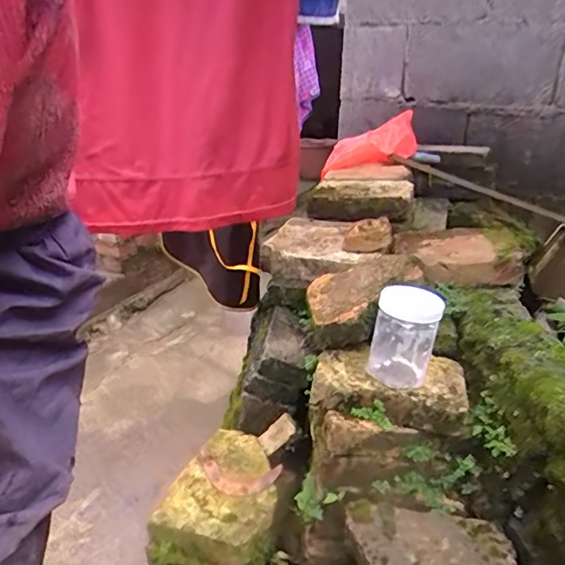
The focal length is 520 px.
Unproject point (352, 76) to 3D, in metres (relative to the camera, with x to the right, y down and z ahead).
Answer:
(0.233, -0.682, 1.716)

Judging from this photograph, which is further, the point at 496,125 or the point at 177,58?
the point at 496,125

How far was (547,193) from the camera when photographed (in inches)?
62.92

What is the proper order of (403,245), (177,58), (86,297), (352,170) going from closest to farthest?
(86,297)
(177,58)
(403,245)
(352,170)

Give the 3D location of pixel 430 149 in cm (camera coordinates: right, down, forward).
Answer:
(44.5, -39.9, 155.6)

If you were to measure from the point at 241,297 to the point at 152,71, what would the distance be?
19.12 inches

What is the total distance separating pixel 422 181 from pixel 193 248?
0.710 metres

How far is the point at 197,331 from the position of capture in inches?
80.10

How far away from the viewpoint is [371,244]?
0.996 metres

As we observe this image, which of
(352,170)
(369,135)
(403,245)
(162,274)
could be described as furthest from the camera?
(162,274)

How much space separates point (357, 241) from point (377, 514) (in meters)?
0.506

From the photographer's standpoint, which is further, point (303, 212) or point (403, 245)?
point (303, 212)

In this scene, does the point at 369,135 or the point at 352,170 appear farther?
the point at 369,135

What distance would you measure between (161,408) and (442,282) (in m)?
1.010

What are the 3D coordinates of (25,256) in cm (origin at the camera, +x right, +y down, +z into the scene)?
(-16.7, -1.7, 33.7)

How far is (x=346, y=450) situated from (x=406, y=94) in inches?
50.99

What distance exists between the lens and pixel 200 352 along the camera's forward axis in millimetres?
1871

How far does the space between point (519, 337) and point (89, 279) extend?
64.8cm

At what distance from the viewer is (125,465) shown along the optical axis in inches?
54.20

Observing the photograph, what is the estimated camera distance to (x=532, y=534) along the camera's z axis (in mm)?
673

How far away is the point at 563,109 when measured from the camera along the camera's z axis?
1.548 m

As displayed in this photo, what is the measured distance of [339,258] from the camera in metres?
0.971

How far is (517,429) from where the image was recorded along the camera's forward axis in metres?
0.677
